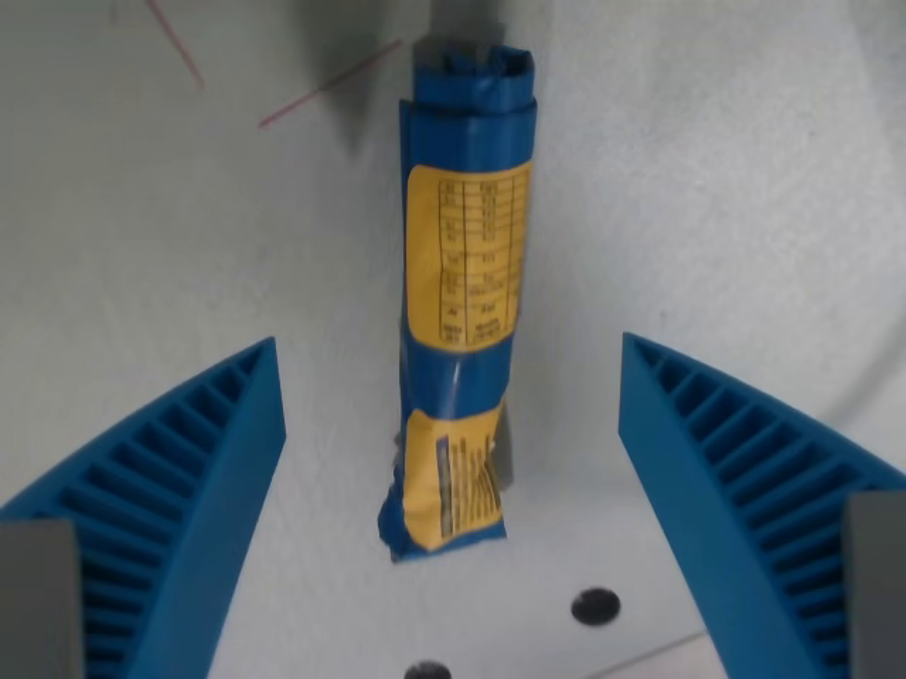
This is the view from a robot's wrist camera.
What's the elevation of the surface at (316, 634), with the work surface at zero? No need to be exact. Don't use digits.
Zero centimetres
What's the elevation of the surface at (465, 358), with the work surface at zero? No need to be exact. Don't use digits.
Four centimetres
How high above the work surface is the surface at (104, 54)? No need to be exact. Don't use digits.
Zero centimetres
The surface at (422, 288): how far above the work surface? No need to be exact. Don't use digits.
Three centimetres
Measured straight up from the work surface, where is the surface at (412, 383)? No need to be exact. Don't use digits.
Three centimetres
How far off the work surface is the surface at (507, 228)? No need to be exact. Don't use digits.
Four centimetres
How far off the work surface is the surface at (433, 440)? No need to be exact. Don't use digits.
Three centimetres
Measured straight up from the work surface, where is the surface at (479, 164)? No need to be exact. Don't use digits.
Four centimetres
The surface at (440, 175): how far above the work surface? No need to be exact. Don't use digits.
Three centimetres
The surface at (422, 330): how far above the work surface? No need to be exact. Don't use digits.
Three centimetres
